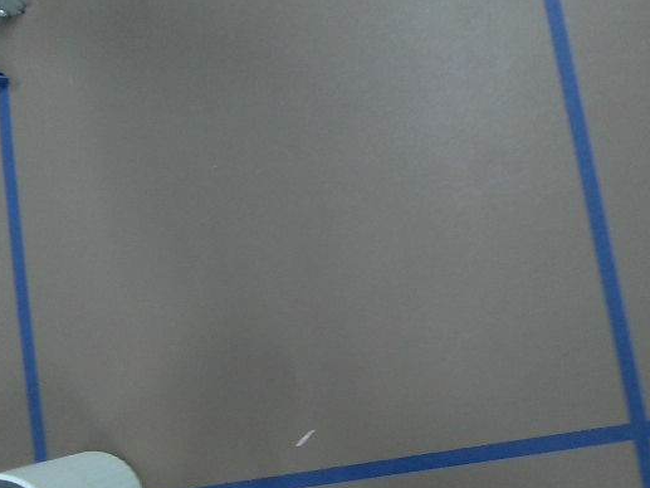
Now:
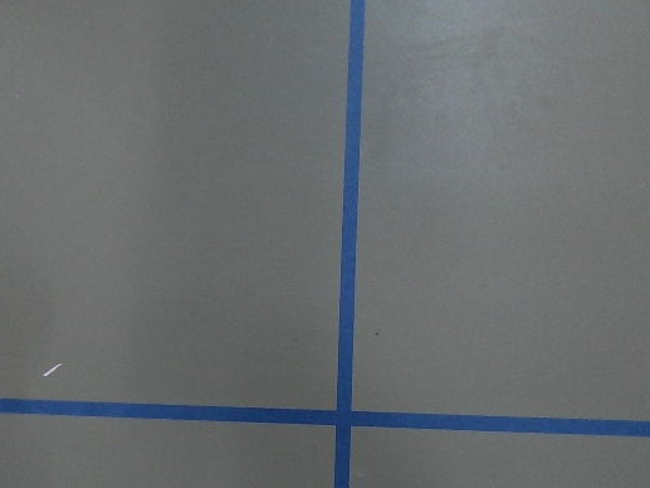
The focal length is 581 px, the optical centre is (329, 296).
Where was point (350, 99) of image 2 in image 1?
[564, 91]
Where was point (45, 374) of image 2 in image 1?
[298, 443]
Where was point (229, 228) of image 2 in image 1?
[464, 251]
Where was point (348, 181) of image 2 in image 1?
[584, 176]
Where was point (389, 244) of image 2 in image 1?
[645, 233]
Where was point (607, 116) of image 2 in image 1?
out of view
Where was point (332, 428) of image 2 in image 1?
[630, 443]
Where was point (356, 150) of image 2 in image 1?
[584, 141]
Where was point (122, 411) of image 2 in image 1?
[390, 469]
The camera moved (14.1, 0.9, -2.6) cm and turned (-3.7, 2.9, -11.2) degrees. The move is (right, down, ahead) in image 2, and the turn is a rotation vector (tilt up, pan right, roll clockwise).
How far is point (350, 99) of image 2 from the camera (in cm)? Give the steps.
Match in image 1: (564, 91)
Lens distortion: small
Corrected for the turn = (564, 91) rotated by (3.7, -2.9, 11.2) degrees = (574, 100)
Shift in x = 574 − 350 = 224 px
Pixels from centre = 574 − 329 = 245 px
Depth = (focal length × move right − pixels from centre × move ahead) ÷ shift = (581 × 14.1 − 245 × (-2.6)) ÷ 224 = (8192.1 − (-637)) ÷ 224 = 8829.1 ÷ 224 = 39.4 cm
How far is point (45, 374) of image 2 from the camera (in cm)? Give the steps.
Match in image 1: (298, 443)
Lens distortion: small
Corrected for the turn = (298, 443) rotated by (3.7, -2.9, 11.2) degrees = (245, 393)
Shift in x = 245 − 45 = 200 px
Pixels from centre = 245 − 329 = -84 px
Depth = (focal length × move right − pixels from centre × move ahead) ÷ shift = (581 × 14.1 − (-84) × (-2.6)) ÷ 200 = (8192.1 − 218.4) ÷ 200 = 7973.7 ÷ 200 = 39.9 cm
